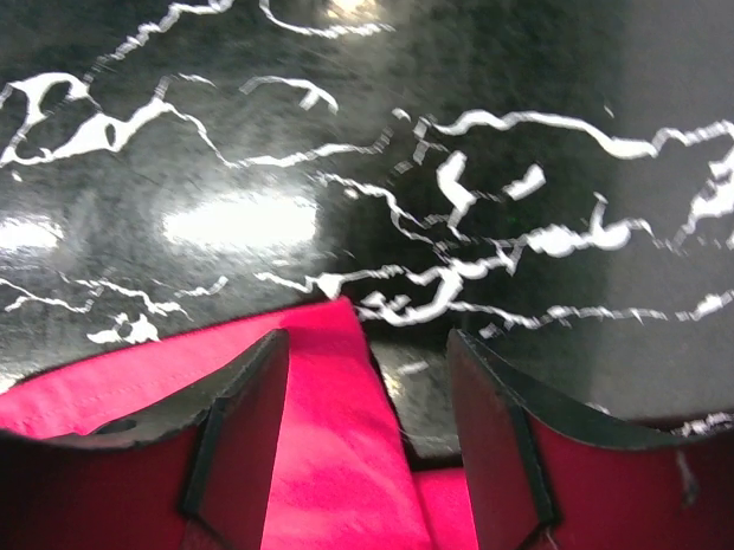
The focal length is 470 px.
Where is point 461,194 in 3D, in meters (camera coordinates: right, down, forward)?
(0.028, -0.024, 0.138)

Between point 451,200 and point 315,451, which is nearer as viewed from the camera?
point 451,200

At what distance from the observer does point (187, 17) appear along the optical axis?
0.13 meters

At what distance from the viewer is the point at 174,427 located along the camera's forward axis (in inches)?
2.91

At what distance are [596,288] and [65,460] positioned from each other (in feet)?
0.46

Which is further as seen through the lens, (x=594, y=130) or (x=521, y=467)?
(x=594, y=130)

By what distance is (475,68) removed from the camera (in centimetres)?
12.7

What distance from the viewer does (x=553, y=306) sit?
0.14 meters

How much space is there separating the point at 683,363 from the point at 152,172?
0.589 ft

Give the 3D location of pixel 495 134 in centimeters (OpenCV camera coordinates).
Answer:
(3.7, -4.0, 13.1)

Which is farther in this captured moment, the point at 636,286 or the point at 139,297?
the point at 139,297

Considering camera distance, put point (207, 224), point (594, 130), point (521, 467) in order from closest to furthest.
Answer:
point (521, 467)
point (594, 130)
point (207, 224)

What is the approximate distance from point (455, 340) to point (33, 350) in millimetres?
155

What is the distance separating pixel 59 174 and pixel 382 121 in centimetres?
10.6

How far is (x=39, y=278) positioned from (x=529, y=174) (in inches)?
6.60

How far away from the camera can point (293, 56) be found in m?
0.13

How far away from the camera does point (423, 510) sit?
6.40 inches

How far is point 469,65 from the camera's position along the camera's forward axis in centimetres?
12.7

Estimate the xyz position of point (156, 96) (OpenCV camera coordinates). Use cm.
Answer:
(-6.3, -5.4, 13.9)

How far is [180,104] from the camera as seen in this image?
0.456 feet

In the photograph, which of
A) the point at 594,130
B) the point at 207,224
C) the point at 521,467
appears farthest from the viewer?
the point at 207,224

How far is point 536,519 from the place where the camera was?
70 mm

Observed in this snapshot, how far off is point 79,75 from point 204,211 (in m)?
0.05
